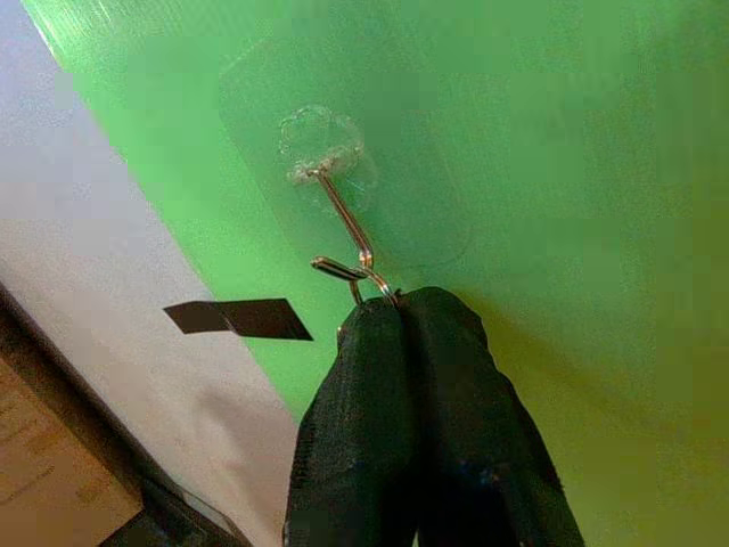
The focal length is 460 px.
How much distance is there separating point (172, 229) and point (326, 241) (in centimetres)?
8.0

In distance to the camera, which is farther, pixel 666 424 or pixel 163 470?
pixel 163 470

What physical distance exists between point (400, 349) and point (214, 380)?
7.40 inches

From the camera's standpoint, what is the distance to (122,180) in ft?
0.553

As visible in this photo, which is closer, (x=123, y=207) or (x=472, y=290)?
(x=472, y=290)

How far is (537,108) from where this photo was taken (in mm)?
68

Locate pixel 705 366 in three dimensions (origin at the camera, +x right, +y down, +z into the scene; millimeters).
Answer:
(57, 16, 76)

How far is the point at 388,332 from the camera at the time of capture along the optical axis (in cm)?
8.2

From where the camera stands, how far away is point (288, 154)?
10.4cm

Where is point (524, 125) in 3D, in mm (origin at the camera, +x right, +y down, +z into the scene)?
(25, -22, 70)

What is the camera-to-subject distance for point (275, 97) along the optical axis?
97mm

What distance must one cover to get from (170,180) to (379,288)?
0.272 feet

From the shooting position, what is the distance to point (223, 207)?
134 millimetres

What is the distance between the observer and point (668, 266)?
0.069m

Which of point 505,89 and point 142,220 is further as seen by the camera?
point 142,220

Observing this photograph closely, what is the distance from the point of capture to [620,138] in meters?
0.063

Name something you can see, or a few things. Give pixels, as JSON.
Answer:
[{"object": "clear stick-on hook", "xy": [335, 187]}]
